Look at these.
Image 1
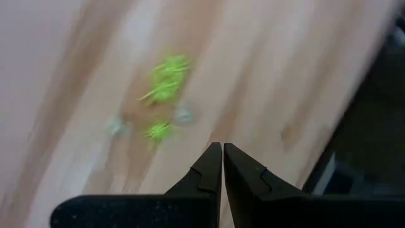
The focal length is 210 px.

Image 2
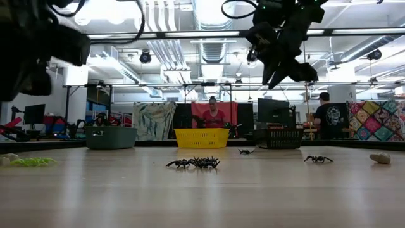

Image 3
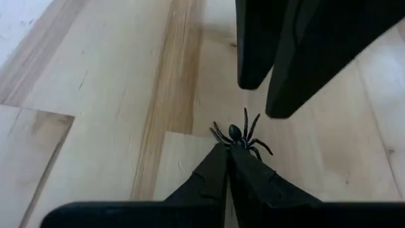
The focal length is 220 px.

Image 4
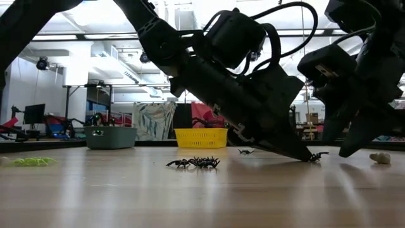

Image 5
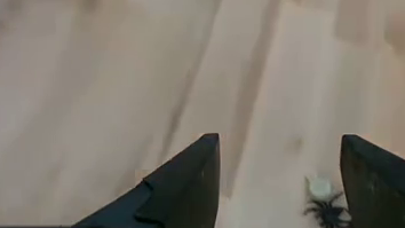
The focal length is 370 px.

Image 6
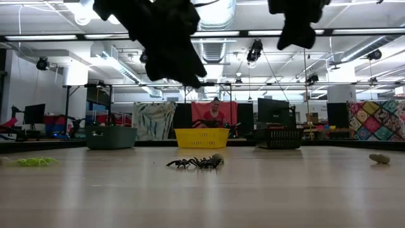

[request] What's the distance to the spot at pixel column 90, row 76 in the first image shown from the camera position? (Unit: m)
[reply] 0.138
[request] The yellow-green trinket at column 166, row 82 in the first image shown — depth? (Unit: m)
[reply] 0.162
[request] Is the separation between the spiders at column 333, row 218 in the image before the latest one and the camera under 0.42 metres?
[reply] Yes.
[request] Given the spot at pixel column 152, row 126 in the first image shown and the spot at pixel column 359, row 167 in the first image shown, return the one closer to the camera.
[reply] spot at pixel column 152, row 126 in the first image shown
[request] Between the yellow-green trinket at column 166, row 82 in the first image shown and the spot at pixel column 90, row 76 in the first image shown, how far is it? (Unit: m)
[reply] 0.053
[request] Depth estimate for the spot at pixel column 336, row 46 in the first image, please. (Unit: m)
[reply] 0.240
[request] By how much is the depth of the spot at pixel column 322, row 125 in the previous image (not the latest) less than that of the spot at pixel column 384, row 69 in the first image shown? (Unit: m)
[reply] 0.039
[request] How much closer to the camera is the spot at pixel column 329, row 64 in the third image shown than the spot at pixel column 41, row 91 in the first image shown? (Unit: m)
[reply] 0.048
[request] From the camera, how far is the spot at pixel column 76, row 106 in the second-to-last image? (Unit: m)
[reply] 0.232
